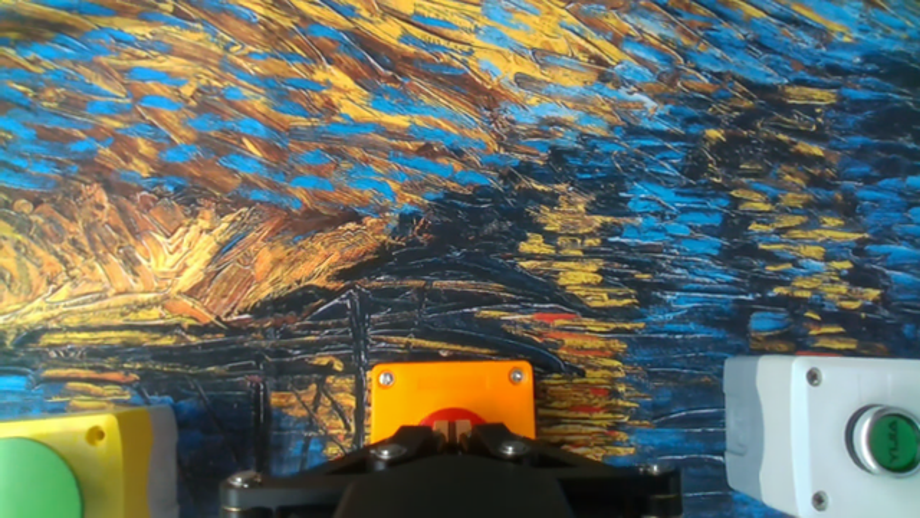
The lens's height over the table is 35.5 centimeters.
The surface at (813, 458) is 7.0 centimeters above the table.
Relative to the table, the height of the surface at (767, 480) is 4.4 centimeters.
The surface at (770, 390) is 5.2 centimeters above the table.
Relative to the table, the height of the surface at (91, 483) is 6.9 centimeters.
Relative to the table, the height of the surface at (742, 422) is 2.1 centimeters.
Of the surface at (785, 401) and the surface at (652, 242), the surface at (652, 242) is lower.
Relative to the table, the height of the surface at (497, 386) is 6.4 centimeters.
